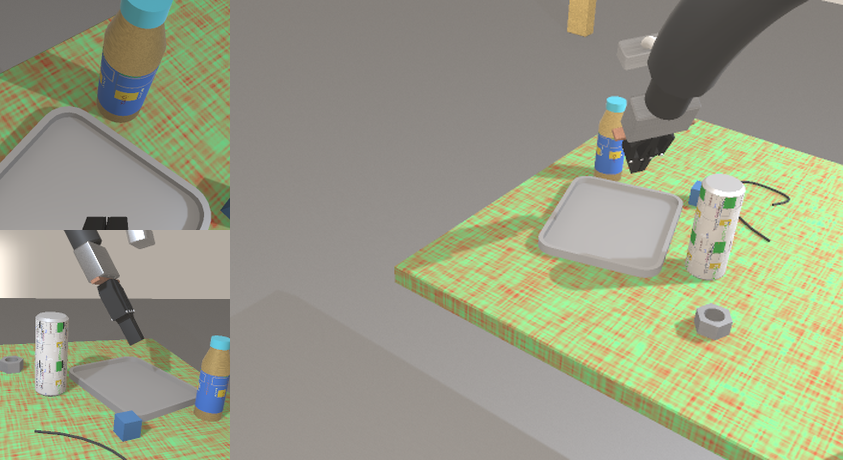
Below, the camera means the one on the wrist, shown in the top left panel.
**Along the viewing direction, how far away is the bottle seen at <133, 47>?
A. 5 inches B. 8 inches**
B.

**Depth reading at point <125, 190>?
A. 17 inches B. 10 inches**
B.

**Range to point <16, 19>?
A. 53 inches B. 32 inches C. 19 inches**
A.

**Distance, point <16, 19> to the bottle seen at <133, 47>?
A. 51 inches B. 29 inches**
A.

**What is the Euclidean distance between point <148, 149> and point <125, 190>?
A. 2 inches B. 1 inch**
A.

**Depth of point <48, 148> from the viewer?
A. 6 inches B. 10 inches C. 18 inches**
B.

